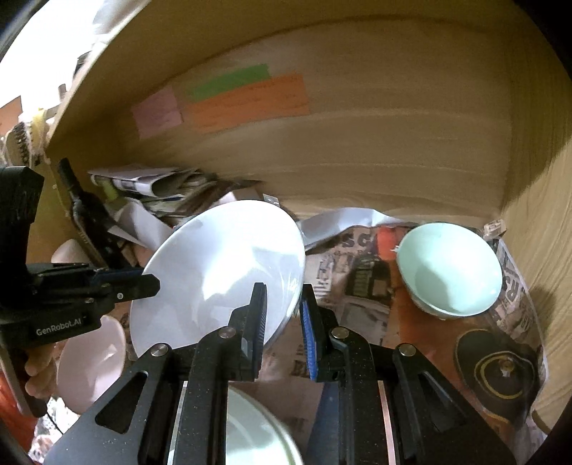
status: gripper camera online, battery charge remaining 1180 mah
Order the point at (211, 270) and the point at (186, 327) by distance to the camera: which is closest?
The point at (186, 327)
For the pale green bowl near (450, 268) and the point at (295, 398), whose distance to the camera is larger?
The pale green bowl near (450, 268)
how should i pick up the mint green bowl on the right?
grip it gently by the rim and keep it steady so it doesn't slip or knock into anything.
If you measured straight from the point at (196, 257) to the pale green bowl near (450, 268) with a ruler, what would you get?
308 mm
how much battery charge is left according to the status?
1180 mah
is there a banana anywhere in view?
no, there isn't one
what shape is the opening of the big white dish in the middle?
it's a rounded oval from this angle.
